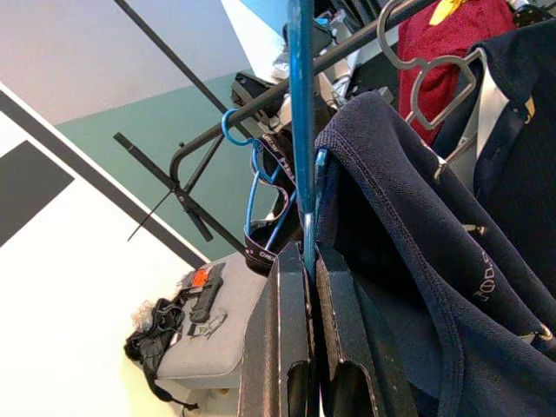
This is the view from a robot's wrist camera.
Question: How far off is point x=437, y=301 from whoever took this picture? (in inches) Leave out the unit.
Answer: 5.1

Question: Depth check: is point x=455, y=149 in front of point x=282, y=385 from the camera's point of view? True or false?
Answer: False

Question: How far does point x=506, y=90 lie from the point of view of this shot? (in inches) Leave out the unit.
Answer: 15.6

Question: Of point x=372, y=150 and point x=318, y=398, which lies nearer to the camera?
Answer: point x=318, y=398

